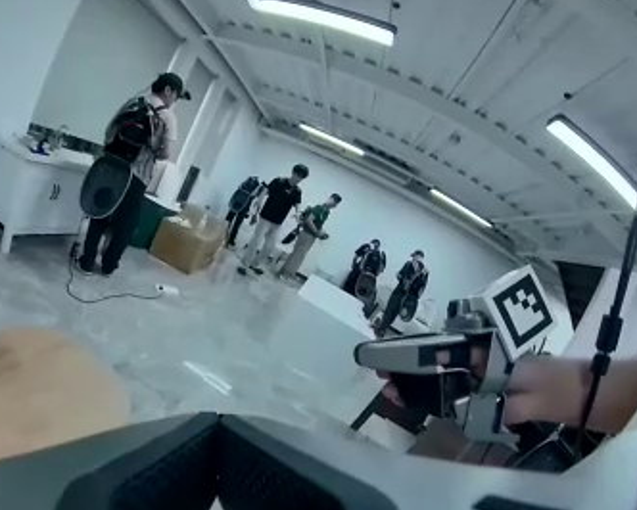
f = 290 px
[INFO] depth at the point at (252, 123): 200 inches
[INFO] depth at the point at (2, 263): 46 inches
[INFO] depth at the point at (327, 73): 119 inches
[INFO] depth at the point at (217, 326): 88 inches
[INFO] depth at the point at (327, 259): 212 inches
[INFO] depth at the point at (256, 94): 183 inches
